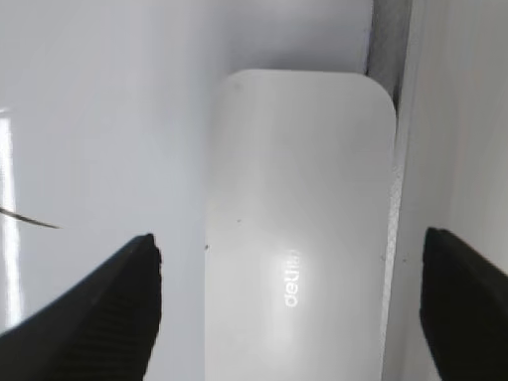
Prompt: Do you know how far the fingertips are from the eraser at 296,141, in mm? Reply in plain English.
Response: The distance separating the eraser at 296,141 from the fingertips is 62 millimeters.

